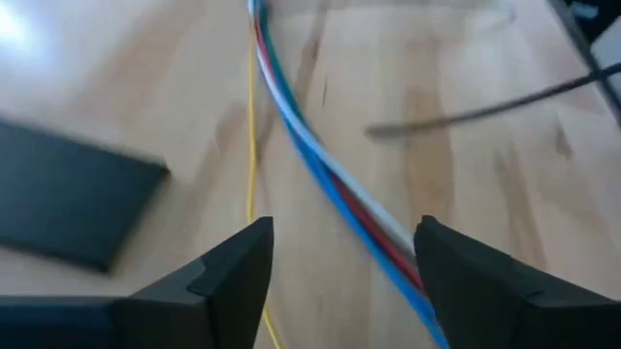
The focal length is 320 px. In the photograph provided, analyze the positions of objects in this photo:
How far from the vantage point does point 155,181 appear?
0.137 metres

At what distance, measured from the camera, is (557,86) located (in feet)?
0.818

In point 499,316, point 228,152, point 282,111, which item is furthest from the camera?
point 282,111

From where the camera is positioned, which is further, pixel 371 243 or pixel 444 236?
pixel 371 243

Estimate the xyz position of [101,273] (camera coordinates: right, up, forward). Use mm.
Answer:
(-81, -37, 119)

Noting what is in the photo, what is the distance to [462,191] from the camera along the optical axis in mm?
172

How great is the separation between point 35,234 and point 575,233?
0.826ft

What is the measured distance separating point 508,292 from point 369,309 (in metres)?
0.077

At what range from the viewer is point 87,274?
0.388 ft

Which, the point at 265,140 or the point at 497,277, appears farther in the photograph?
the point at 265,140

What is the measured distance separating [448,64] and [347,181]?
14.7 centimetres

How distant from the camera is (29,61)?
17.3cm

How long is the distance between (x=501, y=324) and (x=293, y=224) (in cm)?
9.4

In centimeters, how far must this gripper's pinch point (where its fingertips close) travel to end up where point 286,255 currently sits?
3.7

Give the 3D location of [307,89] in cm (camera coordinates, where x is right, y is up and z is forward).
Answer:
(-0.3, 5.5, 19.7)

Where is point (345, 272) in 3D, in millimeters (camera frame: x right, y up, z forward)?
(14, -41, 136)

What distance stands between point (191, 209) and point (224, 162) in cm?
3.0

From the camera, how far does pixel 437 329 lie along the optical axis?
0.128 meters

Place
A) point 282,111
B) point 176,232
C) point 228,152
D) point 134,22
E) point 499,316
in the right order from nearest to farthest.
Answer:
point 499,316 → point 176,232 → point 228,152 → point 282,111 → point 134,22

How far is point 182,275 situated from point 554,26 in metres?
0.403

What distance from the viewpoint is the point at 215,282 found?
62 mm

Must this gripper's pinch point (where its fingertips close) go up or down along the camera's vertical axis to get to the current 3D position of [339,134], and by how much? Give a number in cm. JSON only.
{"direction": "up", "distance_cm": 4.4}

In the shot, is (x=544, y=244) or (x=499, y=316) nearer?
(x=499, y=316)

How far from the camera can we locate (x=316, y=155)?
166 mm

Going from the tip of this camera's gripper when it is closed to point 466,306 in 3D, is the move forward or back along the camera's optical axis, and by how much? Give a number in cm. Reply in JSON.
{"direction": "back", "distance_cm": 3.5}

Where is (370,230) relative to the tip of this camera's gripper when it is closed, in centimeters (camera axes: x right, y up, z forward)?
(1.7, -0.6, 3.9)

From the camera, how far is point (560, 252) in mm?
160
